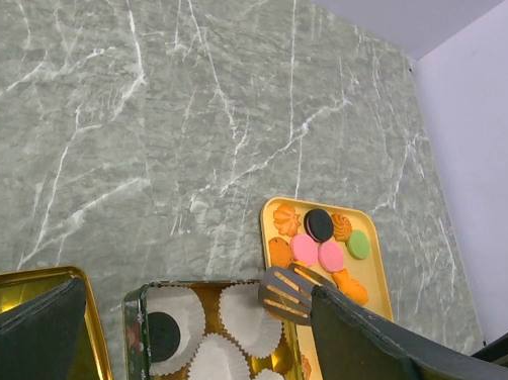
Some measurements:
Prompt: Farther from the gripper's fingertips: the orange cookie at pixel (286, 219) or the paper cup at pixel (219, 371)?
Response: the orange cookie

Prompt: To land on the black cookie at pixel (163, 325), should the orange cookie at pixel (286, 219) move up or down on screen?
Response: down

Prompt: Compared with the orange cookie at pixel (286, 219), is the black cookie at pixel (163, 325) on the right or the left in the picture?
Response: left

